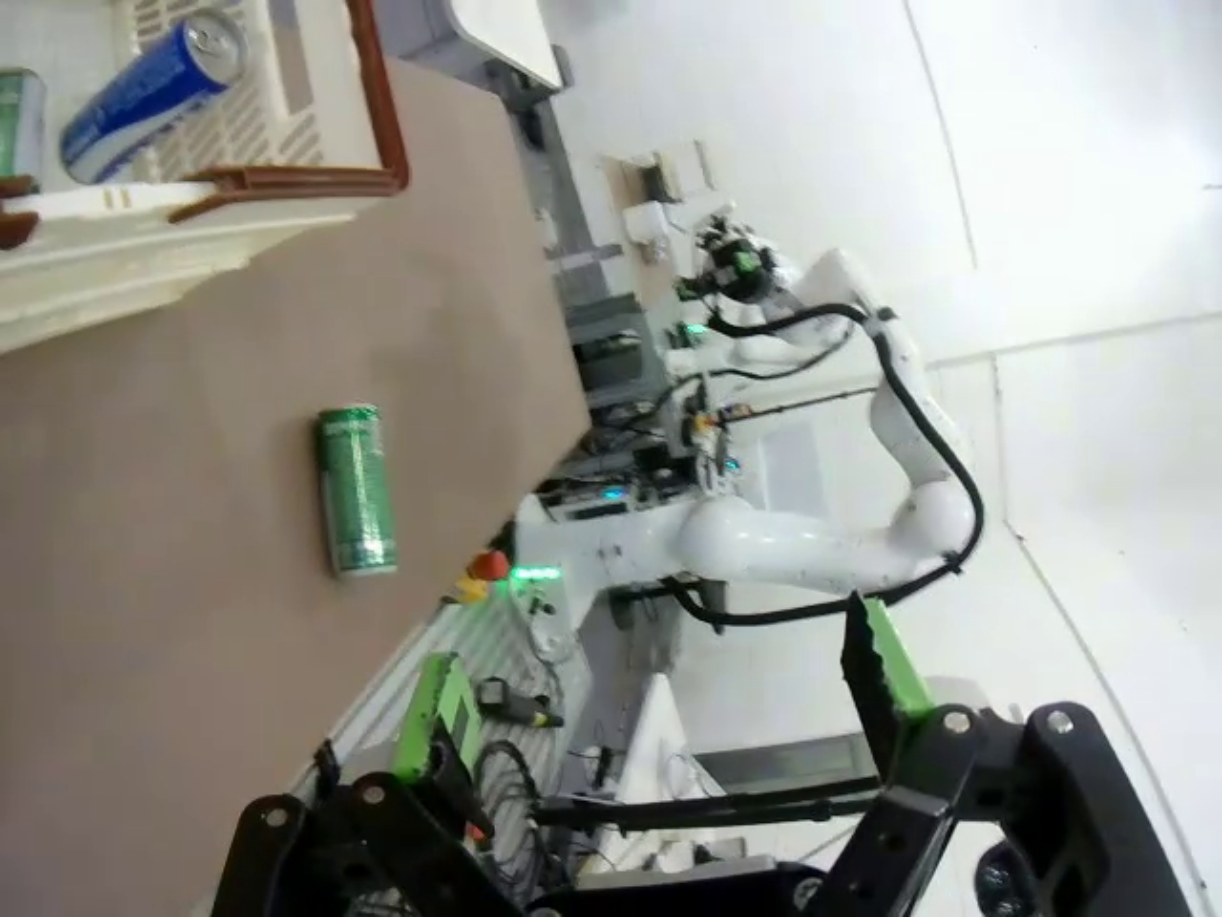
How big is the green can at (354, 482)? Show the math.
Actual size ≈ 12.9 cm
Opposite edges: (345, 408), (366, 573)
Apparent size = √((366 − 345)² + (573 − 408)²) = 166 px
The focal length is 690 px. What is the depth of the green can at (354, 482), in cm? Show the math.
Depth = focal length × actual size ÷ apparent size = 690 × 12.9 ÷ 166 = 53.6 cm
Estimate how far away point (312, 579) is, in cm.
49.7
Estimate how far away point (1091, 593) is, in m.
3.190
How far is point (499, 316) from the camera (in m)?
0.926
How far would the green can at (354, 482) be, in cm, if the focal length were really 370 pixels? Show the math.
Depth = focal length × actual size ÷ apparent size = 370 × 12.9 ÷ 166 = 28.8 cm
